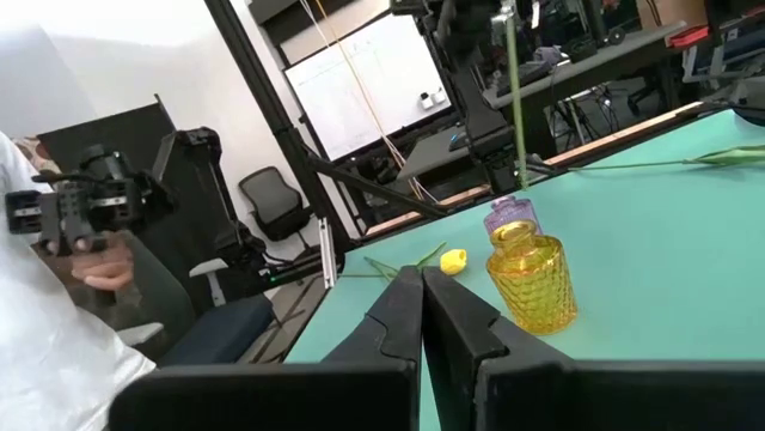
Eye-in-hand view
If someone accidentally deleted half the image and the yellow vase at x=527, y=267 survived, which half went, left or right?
left
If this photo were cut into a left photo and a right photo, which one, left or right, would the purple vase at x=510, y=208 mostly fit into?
right
